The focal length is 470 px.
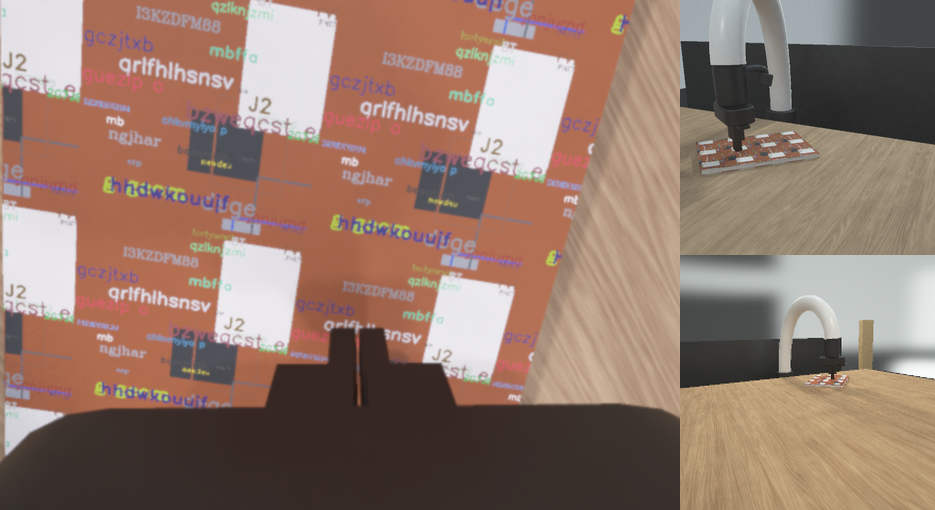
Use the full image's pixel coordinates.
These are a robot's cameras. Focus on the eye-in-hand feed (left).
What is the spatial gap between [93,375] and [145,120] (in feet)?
0.26

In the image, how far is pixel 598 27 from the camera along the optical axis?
120 mm

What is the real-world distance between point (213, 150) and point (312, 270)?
1.70 inches

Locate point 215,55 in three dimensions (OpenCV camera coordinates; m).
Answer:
(-0.032, -0.052, 0.123)

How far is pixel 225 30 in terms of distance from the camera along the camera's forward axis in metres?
0.12

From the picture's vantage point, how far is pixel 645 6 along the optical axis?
127 mm

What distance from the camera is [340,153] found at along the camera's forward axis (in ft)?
0.42

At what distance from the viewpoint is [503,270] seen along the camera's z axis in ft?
0.45

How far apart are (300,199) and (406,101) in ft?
0.13

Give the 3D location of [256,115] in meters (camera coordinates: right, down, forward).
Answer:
(-0.022, -0.037, 0.127)

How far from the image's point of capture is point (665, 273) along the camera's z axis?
0.482 ft

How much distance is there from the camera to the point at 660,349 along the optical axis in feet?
0.51

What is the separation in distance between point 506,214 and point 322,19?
7.2 centimetres

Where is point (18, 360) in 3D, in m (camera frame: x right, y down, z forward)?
(-0.097, 0.032, 0.147)

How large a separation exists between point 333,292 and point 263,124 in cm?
5.1

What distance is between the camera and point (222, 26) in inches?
4.77

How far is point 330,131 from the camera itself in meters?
0.13

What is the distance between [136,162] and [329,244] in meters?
0.06
